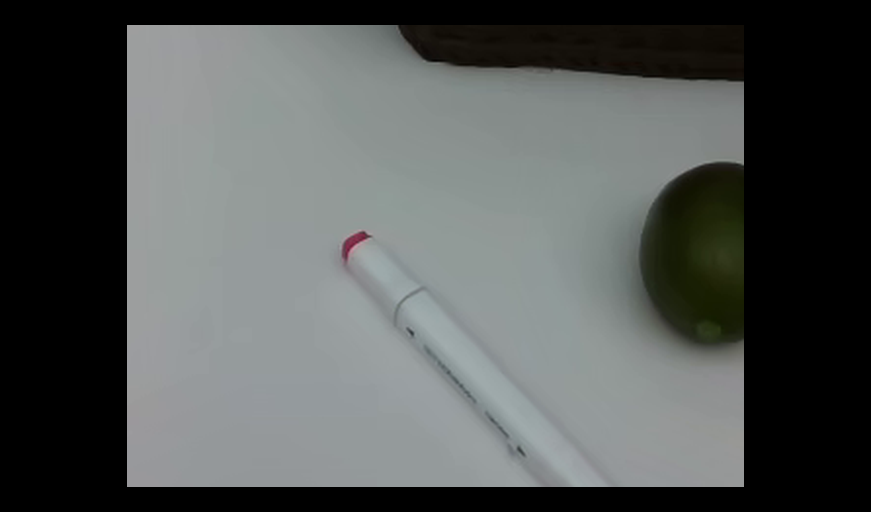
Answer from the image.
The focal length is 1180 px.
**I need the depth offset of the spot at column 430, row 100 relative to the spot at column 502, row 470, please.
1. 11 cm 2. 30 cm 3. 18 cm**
1

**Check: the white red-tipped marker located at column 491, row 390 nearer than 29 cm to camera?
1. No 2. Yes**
1

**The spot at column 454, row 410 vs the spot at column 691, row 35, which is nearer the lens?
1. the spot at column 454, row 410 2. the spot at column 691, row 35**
1

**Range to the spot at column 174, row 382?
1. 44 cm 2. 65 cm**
1

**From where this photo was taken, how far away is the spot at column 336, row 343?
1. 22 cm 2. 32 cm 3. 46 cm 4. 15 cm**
3

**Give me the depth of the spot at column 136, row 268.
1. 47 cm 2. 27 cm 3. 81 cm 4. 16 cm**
1

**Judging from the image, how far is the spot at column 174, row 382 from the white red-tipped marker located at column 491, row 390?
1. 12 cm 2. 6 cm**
1

